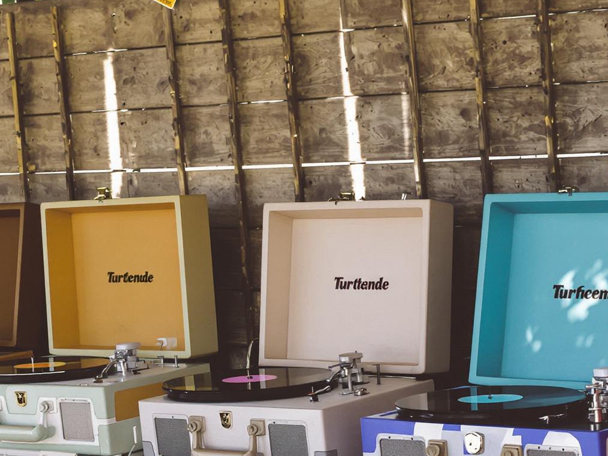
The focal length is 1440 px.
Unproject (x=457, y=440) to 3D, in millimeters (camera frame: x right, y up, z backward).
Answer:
(298, -413, -2811)

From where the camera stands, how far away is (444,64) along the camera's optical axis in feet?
12.3

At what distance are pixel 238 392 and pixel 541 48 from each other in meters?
1.15

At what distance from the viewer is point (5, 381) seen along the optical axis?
11.6 ft

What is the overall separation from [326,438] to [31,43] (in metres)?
2.00

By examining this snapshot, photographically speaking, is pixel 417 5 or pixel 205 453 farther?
pixel 417 5

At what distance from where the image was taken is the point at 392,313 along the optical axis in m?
3.59

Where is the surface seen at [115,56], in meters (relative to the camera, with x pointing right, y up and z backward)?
(-0.57, 0.52, -4.34)

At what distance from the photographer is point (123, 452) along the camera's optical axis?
11.3ft

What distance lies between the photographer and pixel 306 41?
156 inches

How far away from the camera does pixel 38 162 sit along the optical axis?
14.9ft

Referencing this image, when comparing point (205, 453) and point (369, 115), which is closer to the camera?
point (205, 453)

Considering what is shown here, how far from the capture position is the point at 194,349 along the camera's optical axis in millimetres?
3887

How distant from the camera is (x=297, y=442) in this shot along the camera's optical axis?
3.08 metres

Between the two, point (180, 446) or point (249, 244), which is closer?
point (180, 446)

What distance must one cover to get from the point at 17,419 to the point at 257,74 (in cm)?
120

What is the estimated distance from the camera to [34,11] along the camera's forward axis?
14.7 ft

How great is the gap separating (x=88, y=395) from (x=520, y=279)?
1058 mm

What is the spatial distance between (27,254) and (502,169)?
4.63 ft

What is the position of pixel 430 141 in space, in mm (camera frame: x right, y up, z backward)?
(331, 226, -3795)

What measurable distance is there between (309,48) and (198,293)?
0.74 metres
